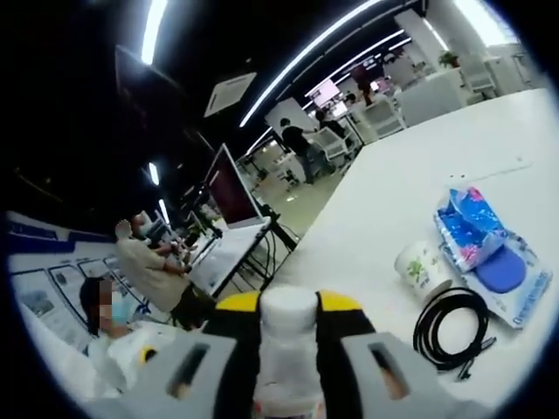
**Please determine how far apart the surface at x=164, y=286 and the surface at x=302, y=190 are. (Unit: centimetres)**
roughly 345.4 cm

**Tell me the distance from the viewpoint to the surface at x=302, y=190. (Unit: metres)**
roughly 4.091 m

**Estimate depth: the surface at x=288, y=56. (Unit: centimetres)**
roughly 290.7 cm

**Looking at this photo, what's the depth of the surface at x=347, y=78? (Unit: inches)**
roughly 164.7 in

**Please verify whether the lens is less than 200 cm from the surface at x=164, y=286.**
yes

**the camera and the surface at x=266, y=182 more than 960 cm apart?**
no

